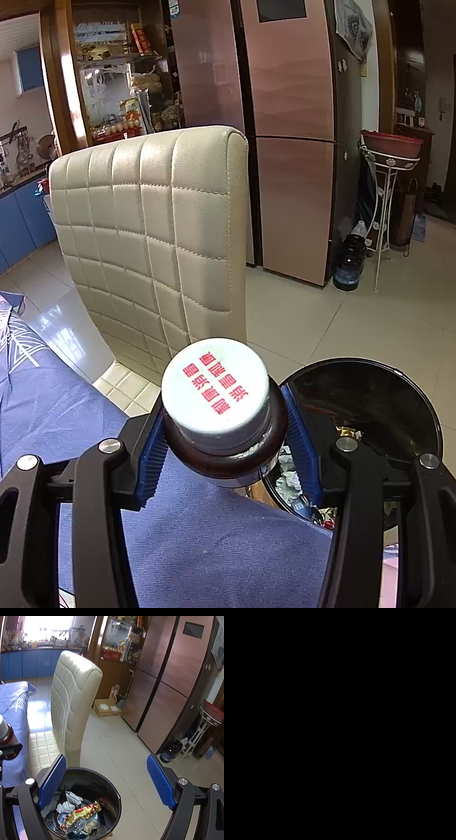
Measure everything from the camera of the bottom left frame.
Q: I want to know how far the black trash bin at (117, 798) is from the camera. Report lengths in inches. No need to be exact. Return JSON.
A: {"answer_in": 12}
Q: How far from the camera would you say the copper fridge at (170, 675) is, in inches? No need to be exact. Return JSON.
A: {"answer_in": 43}
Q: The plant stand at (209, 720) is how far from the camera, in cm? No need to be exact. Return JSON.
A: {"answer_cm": 101}
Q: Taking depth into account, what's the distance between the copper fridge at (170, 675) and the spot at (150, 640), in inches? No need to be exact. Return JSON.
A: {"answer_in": 21}
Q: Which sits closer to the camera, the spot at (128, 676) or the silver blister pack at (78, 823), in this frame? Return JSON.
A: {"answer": "silver blister pack at (78, 823)"}
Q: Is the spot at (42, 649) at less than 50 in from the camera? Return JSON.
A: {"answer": false}
